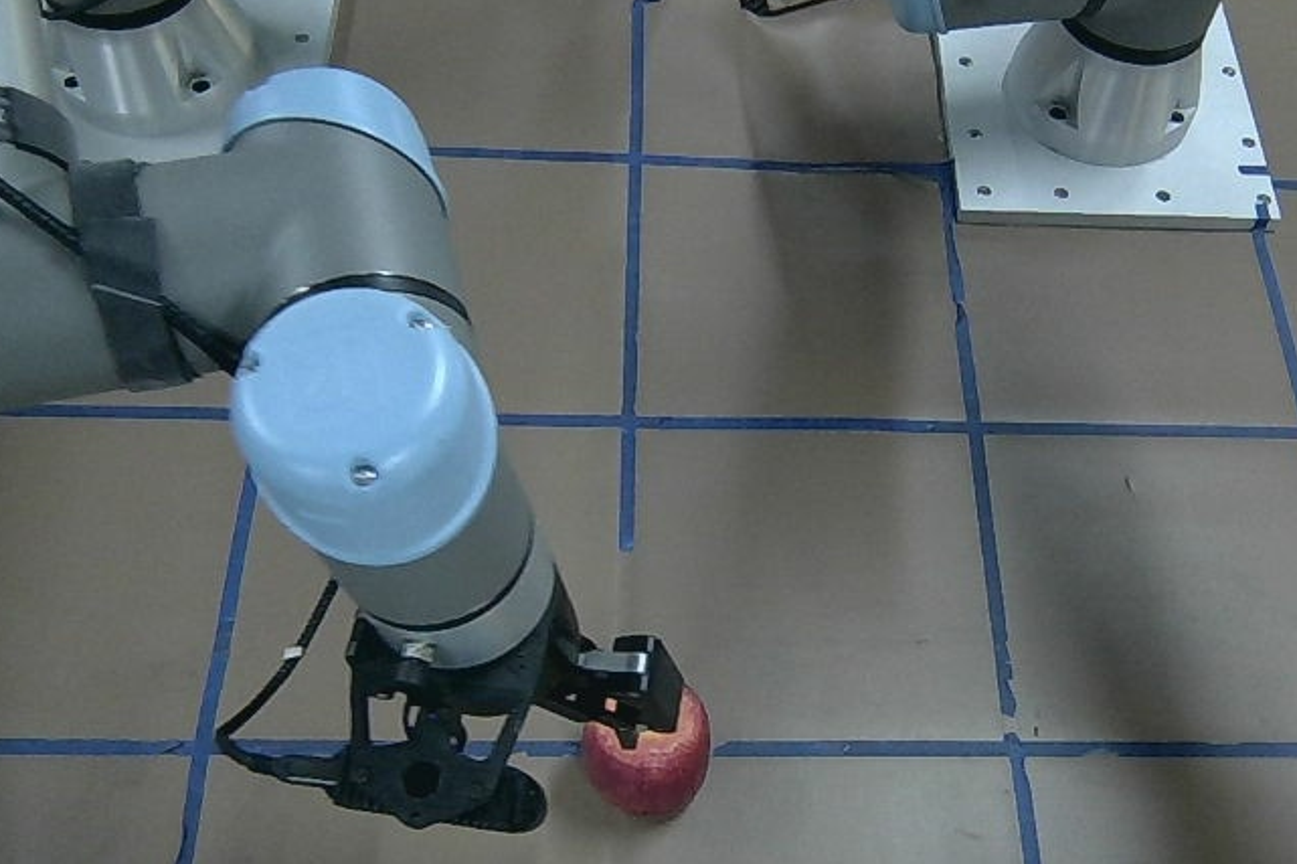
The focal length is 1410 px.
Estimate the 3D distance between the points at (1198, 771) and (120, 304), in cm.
66.5
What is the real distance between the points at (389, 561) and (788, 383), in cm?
57.1
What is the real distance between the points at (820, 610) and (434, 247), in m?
0.465
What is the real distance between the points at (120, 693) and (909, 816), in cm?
48.3
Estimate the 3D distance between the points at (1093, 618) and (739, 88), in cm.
52.9
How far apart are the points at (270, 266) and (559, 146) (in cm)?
64.8
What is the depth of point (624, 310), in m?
1.017
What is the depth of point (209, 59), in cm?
104.6
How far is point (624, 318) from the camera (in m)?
1.012
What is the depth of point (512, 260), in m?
1.036
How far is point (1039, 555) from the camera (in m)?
0.935
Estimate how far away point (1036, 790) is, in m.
0.853
